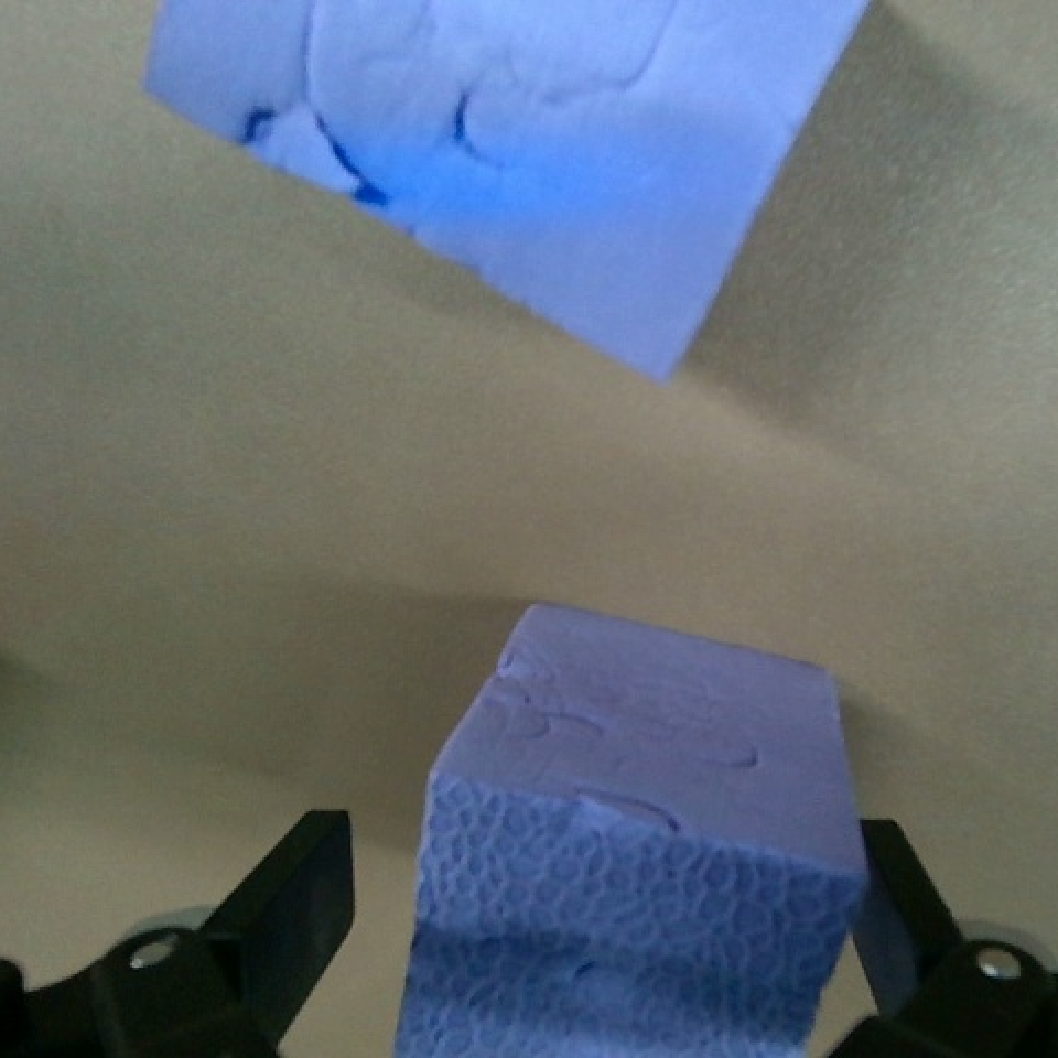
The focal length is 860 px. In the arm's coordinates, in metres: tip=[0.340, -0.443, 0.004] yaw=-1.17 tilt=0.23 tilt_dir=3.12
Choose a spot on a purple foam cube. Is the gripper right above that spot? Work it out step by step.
Purple foam cube: at (585, 153)
Spot straight below the gripper: (613, 817)
Gap right in the image ~ 0.010 m, ignoring height (the point only appears left of the landing spot because of the viewpoint)
Gap up in the image ~ 0.118 m
Image right, in the arm's axes = (cos(yaw), sin(yaw)) = (cos(-1.17), sin(-1.17)) = (0.390, -0.921)
Image up, in the arm's axes = (-sin(yaw), cos(yaw)) = (0.921, 0.390)
Move = gap right * image right + gap up * image up = 0.010 * (0.390, -0.921) + 0.118 * (0.921, 0.390) = (0.113, 0.037) m
Target = tip + move = (0.340, -0.443) + (0.113, 0.037) = (0.453, -0.406) m
Length of the move = sqrt(0.113**2 + 0.037**2) = 0.119 m
Lined up (within 0.02 m)? 0.119 >= 0.02, so no
